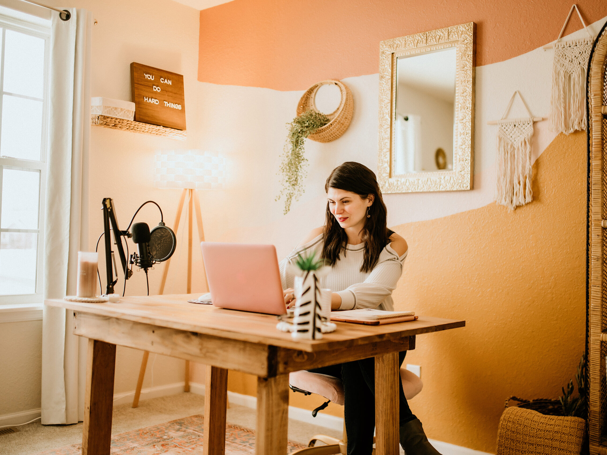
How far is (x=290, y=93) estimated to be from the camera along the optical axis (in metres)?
3.23

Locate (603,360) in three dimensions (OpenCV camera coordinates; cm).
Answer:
(104, 46, 182)

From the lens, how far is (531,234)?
91.2 inches

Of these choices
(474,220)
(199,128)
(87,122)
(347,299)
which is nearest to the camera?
(347,299)

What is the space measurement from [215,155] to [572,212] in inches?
78.7

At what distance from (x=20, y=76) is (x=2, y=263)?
1.02m

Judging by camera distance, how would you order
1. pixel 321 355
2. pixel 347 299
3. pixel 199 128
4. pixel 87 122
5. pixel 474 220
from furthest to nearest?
pixel 199 128
pixel 87 122
pixel 474 220
pixel 347 299
pixel 321 355

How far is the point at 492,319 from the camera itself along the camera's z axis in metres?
2.41

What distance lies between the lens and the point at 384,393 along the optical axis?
1582 mm

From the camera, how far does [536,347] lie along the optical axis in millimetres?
2280

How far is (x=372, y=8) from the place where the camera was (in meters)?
2.86

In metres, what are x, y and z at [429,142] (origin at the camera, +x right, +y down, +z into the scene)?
(0.62, -0.42, 2.61)

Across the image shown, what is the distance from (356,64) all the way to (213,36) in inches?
47.5

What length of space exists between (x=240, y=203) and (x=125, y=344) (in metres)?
1.80

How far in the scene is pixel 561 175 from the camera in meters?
2.25

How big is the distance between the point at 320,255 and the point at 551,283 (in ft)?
3.27

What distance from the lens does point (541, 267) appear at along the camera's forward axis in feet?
7.50

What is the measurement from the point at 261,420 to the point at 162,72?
8.89 feet

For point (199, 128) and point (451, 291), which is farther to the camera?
point (199, 128)

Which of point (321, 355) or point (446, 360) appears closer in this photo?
point (321, 355)

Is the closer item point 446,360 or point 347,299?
point 347,299

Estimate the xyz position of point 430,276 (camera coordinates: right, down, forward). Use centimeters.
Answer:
(63, 24, 262)

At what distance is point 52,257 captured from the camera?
279 cm
